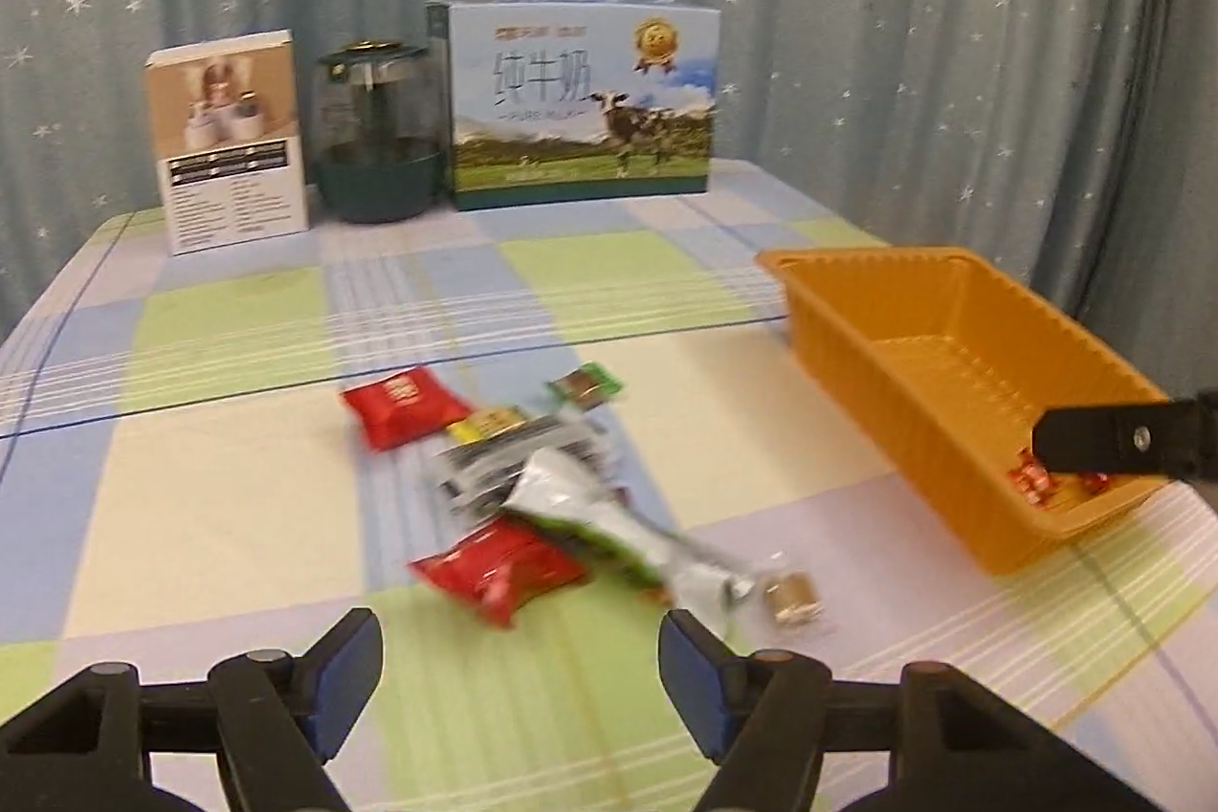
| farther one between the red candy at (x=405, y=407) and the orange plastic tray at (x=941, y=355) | The orange plastic tray |
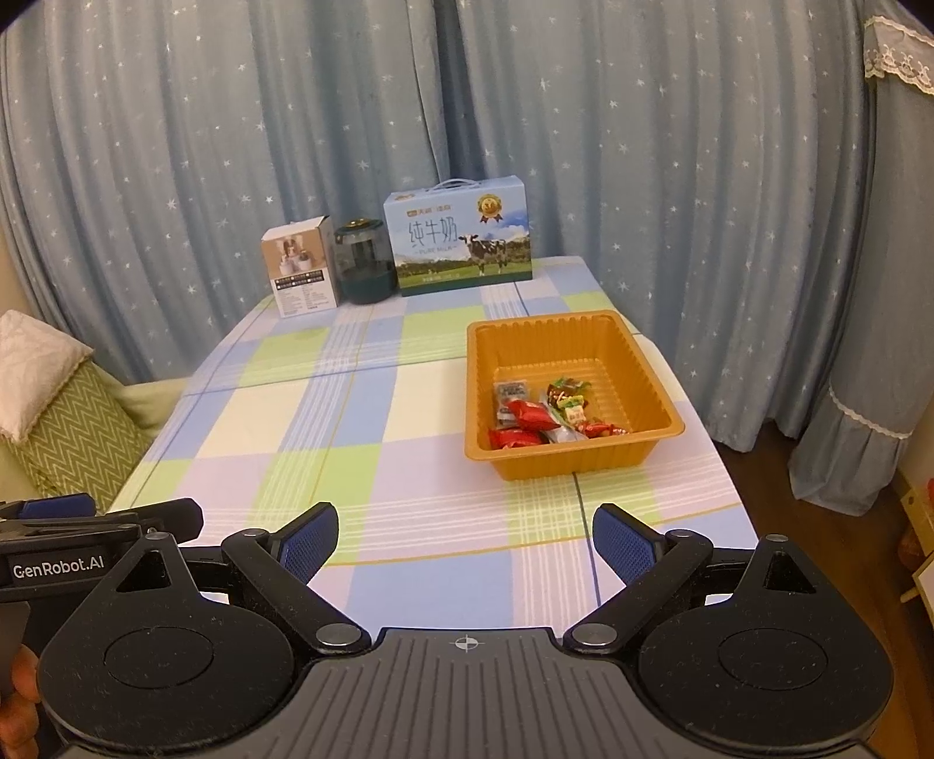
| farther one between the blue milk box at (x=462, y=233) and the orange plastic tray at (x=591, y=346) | The blue milk box |
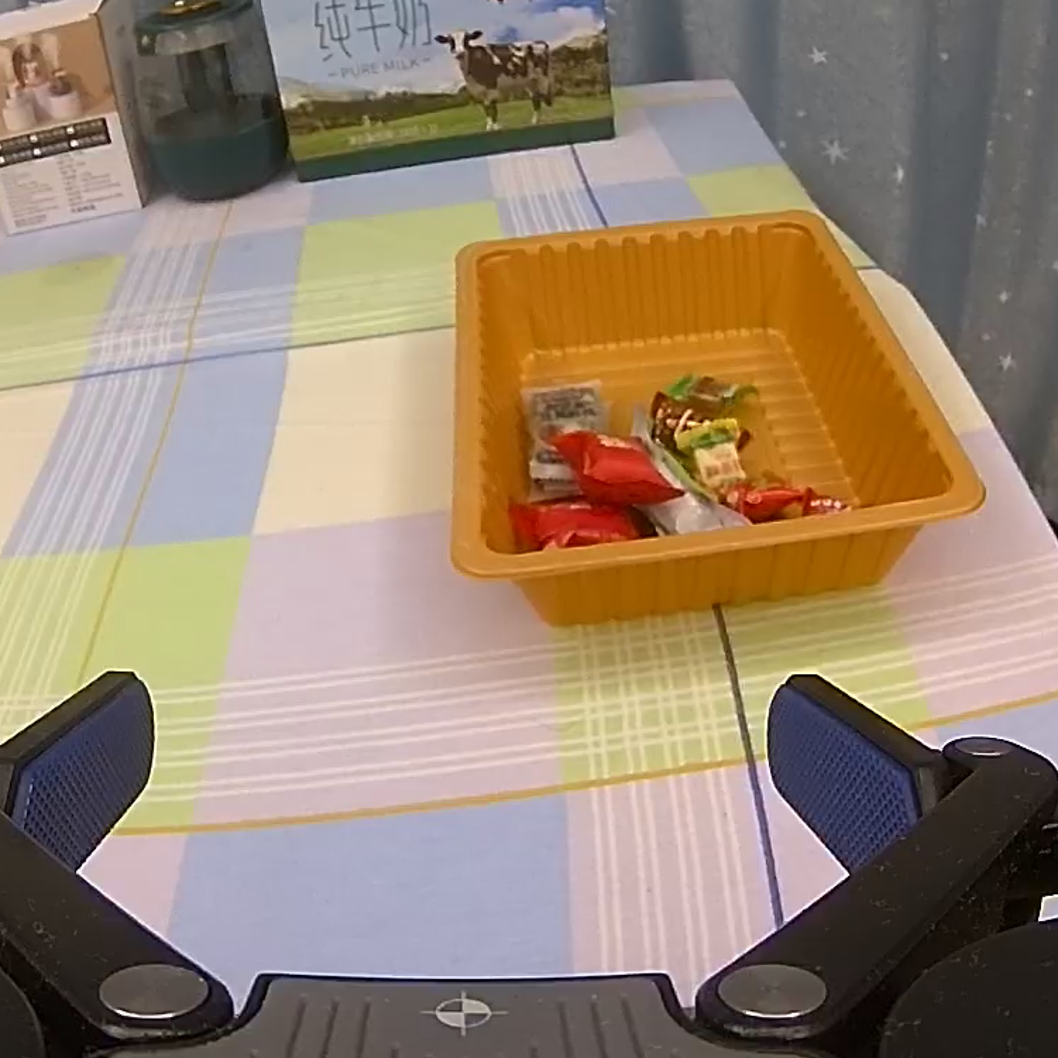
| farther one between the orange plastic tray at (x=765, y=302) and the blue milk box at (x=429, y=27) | The blue milk box |
